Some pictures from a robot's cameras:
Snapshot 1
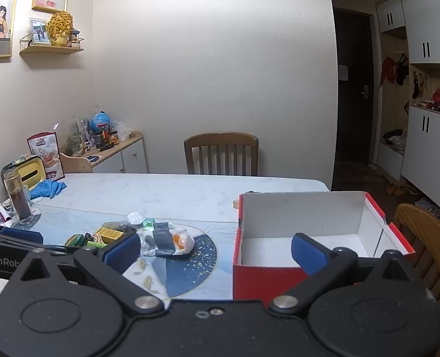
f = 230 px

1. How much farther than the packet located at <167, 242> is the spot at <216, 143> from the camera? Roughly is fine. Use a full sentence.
Taking the packet located at <167, 242> as the reference, the spot at <216, 143> is farther away by 97 cm.
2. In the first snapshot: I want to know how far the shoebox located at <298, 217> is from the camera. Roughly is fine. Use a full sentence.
Measured from the camera, the shoebox located at <298, 217> is 48 cm away.
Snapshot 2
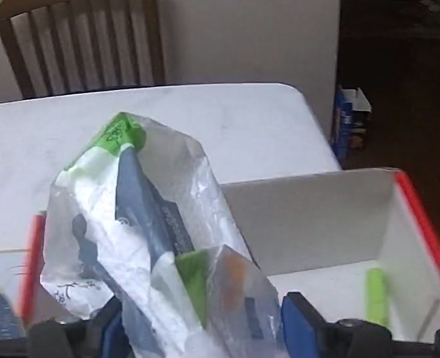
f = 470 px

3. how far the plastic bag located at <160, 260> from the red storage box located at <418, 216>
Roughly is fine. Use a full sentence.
Measured in 3D, the distance from the plastic bag located at <160, 260> to the red storage box located at <418, 216> is 25 cm.
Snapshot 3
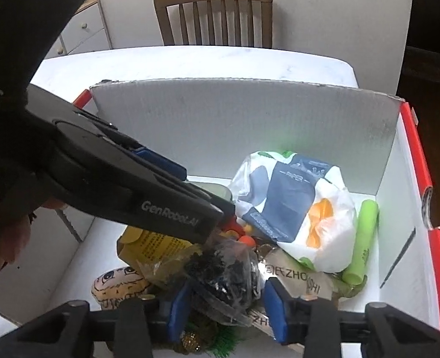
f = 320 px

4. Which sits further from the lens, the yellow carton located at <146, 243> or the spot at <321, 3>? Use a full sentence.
Out of the spot at <321, 3> and the yellow carton located at <146, 243>, the one further from the camera is the spot at <321, 3>.
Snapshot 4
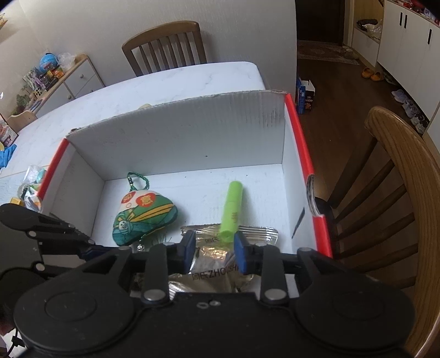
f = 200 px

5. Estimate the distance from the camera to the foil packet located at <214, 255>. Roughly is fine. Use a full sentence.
In this image, the depth of the foil packet located at <214, 255> is roughly 17 cm.
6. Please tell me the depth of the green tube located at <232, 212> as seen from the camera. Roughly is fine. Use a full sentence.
The distance from the camera to the green tube located at <232, 212> comes out to 19 cm.
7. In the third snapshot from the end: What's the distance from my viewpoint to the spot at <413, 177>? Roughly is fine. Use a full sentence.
Looking through the camera, the spot at <413, 177> is about 159 cm away.
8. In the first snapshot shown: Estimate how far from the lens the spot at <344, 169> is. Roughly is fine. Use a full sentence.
The photo places the spot at <344, 169> at a depth of 274 cm.
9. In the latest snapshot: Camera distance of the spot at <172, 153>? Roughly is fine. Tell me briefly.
The depth of the spot at <172, 153> is 25 cm.
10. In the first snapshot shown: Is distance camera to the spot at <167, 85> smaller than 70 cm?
nope
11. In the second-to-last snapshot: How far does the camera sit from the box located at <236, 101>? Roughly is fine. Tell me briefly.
The box located at <236, 101> sits 26 cm from the camera.
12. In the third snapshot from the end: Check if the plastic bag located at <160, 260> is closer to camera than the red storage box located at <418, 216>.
yep
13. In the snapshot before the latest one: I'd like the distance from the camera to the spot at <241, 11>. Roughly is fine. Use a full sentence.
From the lens, the spot at <241, 11> is about 111 cm away.
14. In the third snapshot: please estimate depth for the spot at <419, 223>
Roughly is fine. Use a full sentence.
Relative to the camera, the spot at <419, 223> sits at a depth of 15 cm.
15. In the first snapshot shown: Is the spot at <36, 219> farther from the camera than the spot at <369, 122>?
nope
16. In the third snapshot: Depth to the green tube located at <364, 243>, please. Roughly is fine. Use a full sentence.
Measured from the camera, the green tube located at <364, 243> is 23 cm away.
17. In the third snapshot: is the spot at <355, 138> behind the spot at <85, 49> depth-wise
nope
